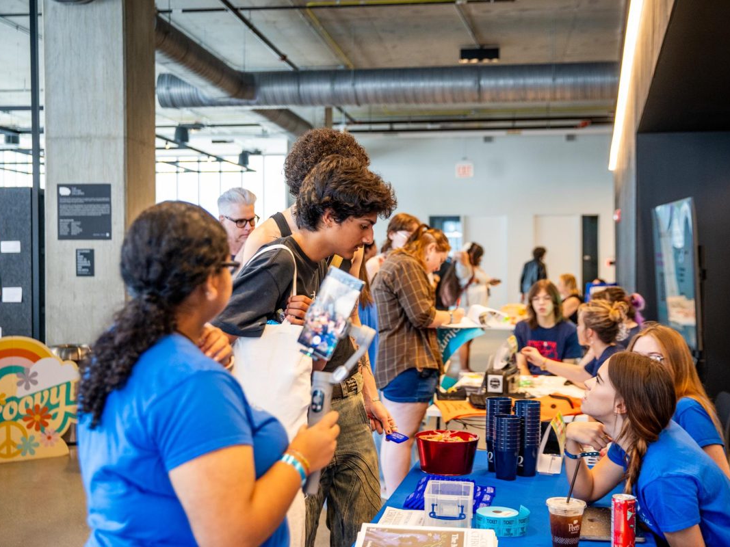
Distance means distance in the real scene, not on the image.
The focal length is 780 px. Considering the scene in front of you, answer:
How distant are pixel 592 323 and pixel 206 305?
3.29m

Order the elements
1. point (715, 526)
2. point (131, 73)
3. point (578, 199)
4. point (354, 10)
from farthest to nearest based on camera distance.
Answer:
point (578, 199)
point (354, 10)
point (131, 73)
point (715, 526)

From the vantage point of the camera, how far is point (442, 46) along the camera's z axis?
10898 mm

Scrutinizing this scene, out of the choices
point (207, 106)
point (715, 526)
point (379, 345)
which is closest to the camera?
point (715, 526)

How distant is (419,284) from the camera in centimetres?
405

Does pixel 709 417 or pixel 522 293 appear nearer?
pixel 709 417

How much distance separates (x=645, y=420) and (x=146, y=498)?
1.38 meters

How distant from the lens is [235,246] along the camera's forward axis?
3.93m

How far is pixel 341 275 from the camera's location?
1.46 meters

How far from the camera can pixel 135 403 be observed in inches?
44.8

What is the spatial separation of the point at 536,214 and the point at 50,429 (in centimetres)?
1309

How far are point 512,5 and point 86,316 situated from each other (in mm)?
5989

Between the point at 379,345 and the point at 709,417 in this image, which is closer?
the point at 709,417

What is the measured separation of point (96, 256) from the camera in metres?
5.73

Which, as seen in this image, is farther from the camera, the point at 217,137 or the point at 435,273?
the point at 217,137

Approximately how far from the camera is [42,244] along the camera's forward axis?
5905 mm

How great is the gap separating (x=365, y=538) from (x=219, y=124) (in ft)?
48.2

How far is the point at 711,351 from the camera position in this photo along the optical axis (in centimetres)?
577

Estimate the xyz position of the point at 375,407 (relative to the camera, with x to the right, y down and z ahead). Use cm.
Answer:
(3, 42, 242)

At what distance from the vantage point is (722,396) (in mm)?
3879

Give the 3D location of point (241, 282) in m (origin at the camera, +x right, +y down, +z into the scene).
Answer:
(-0.30, 0.02, 1.86)

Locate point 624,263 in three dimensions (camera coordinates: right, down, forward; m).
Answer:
(2.46, -0.09, 7.32)

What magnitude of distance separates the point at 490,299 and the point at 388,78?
26.0 ft
